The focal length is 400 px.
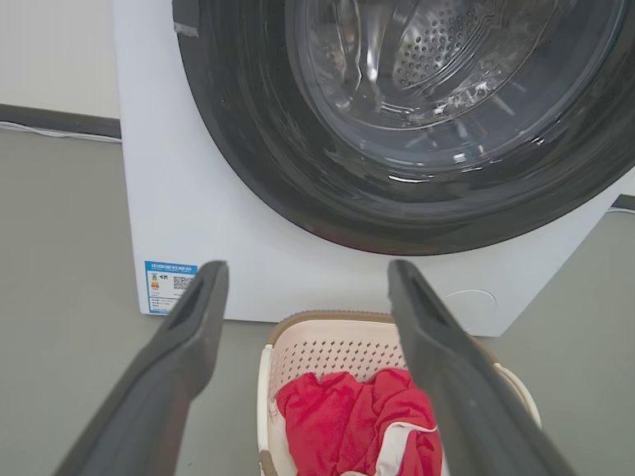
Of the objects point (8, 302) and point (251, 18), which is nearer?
point (251, 18)

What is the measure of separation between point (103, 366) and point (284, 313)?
254 millimetres

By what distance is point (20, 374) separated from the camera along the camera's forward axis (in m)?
0.506

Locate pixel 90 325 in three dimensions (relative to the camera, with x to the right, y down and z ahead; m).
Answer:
(-0.328, 0.126, 0.573)

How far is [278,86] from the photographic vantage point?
1.188 feet

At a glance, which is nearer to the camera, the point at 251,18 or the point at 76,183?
the point at 251,18

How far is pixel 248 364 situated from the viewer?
572 mm

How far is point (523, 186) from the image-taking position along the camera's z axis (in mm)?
433

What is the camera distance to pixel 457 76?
16.20 inches

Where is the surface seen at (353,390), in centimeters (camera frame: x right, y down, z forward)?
(4.5, 19.7, 53.0)

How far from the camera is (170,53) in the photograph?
33.6 cm

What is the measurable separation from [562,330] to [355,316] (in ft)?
1.580

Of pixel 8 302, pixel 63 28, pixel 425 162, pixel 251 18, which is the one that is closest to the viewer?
pixel 251 18

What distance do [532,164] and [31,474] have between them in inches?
25.01

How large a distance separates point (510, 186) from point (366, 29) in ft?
0.742

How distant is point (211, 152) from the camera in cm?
41.1

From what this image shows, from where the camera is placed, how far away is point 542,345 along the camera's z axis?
28.20 inches

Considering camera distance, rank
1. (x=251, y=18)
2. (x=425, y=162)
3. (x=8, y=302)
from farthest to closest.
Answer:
(x=8, y=302) > (x=425, y=162) > (x=251, y=18)

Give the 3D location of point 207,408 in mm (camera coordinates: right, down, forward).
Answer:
(-141, 217, 517)

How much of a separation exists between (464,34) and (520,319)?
21.90 inches

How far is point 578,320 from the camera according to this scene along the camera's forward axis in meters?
0.778

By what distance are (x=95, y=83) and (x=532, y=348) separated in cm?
101.9

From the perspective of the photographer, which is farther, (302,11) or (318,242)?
(318,242)
